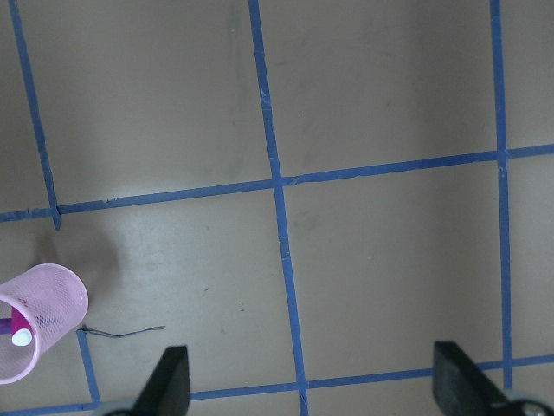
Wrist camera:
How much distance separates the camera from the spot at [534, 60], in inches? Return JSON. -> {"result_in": 16.0}
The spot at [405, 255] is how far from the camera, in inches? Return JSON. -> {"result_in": 17.4}
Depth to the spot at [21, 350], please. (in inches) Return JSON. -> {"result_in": 16.1}
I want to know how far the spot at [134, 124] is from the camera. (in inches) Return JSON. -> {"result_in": 16.7}
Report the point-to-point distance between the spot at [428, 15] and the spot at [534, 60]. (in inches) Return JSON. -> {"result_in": 4.7}
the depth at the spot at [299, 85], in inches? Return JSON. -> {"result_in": 16.3}
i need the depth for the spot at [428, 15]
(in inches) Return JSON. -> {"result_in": 15.8}
